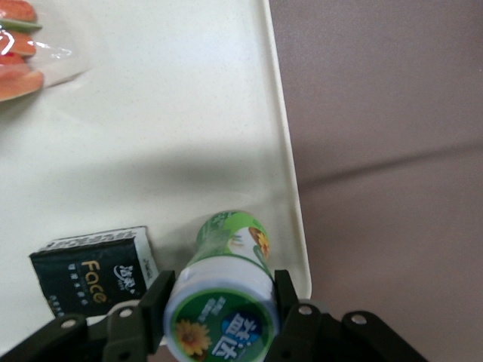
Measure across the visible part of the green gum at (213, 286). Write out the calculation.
Actual size ≈ 4.5 cm
Opposite edges: (173, 286), (273, 286)
Size in pixels = 273 − 173 = 100 px
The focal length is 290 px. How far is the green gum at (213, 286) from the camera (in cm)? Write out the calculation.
Distance = focal length × actual size ÷ size in pixels = 290 × 4.5 ÷ 100 = 13.1 cm
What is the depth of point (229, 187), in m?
0.204
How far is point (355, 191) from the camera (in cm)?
20.7
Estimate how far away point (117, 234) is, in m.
0.202
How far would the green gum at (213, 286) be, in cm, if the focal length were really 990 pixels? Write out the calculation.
Distance = focal length × actual size ÷ size in pixels = 990 × 4.5 ÷ 100 = 44.5 cm
